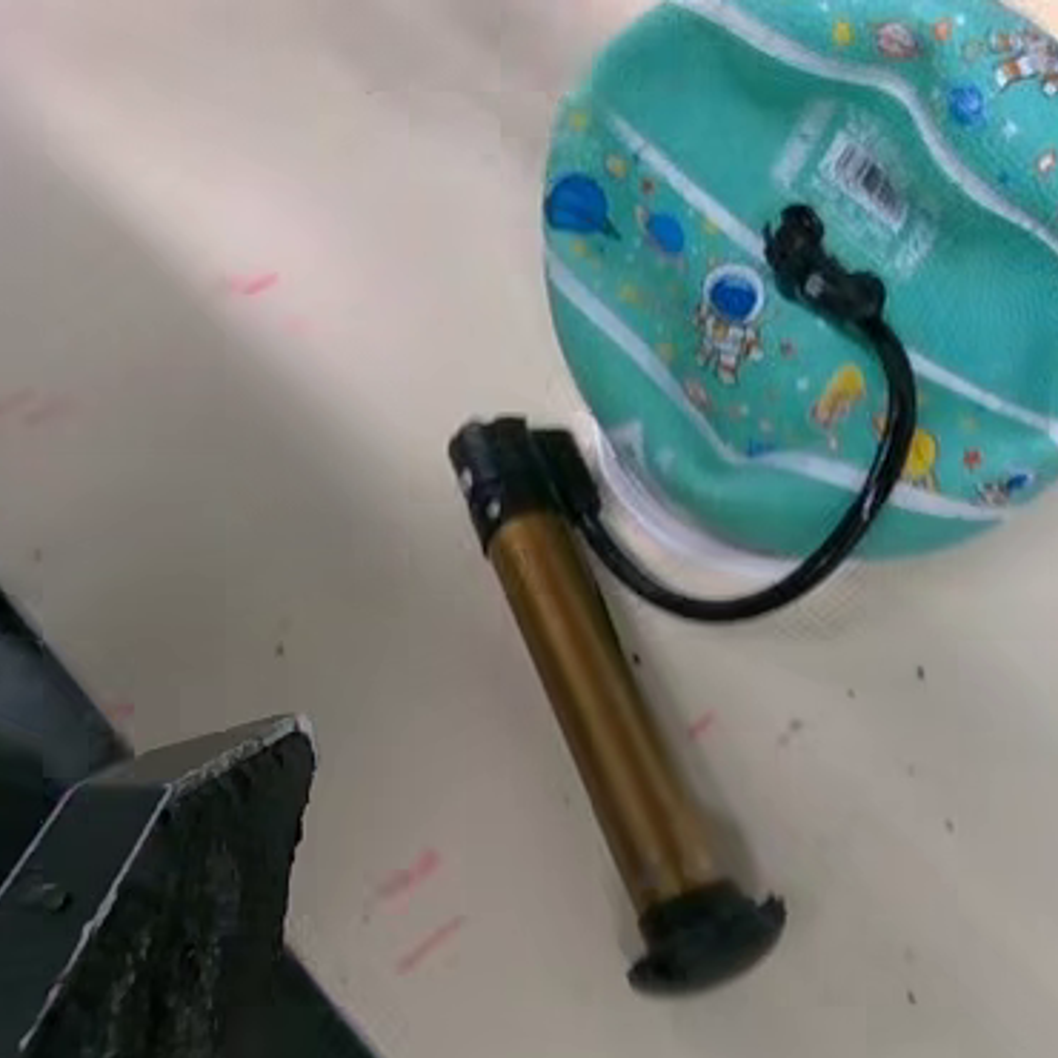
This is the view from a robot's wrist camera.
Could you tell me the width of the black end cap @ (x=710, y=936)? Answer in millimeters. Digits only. 24
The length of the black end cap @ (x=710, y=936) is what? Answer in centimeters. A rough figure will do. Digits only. 4
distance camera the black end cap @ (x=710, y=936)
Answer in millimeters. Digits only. 281
